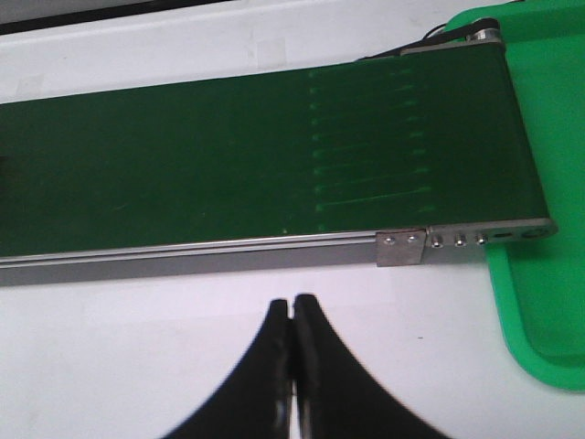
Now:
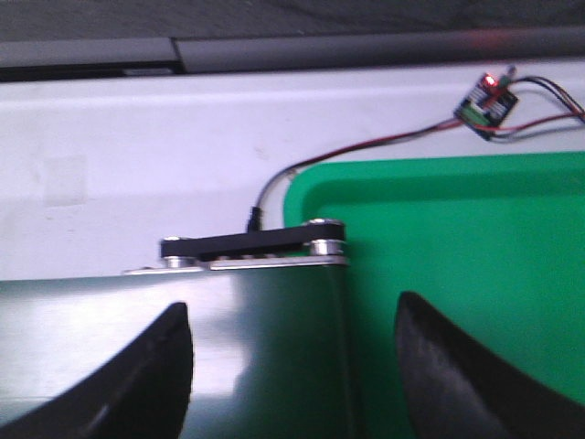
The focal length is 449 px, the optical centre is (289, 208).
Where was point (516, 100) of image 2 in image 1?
out of view
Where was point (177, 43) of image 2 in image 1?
out of view
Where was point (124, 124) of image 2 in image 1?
[309, 16]
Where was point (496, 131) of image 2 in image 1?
out of view
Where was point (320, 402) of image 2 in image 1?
[494, 124]
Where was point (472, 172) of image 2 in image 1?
out of view
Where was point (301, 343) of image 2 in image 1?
[474, 92]
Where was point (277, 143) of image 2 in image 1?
[427, 14]
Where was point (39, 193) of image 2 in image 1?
[255, 62]
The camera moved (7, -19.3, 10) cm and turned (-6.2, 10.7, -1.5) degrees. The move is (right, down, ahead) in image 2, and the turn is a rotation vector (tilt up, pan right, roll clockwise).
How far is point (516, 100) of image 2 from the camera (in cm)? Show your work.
In image 1: out of view, so can't triangulate
Depth ≈ 36.6 cm
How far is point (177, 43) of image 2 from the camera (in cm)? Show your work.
In image 1: out of view, so can't triangulate
Depth ≈ 35.2 cm
